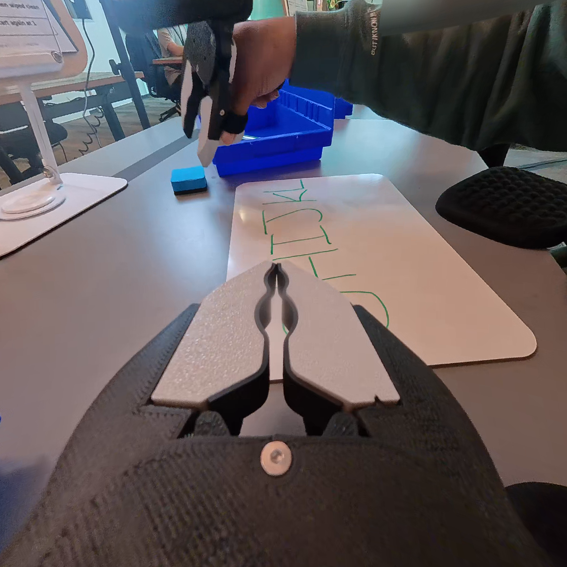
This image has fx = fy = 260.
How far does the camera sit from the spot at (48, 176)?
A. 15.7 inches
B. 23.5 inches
A.

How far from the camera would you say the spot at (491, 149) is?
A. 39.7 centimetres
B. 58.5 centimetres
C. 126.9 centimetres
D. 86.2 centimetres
D.

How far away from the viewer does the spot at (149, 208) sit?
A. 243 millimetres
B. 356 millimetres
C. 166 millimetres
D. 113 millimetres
B.

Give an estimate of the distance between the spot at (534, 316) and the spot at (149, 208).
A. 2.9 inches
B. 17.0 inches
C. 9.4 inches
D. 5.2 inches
B.

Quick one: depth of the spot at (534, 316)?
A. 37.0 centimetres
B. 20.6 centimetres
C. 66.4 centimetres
B.

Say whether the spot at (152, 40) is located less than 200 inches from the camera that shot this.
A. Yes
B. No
A.

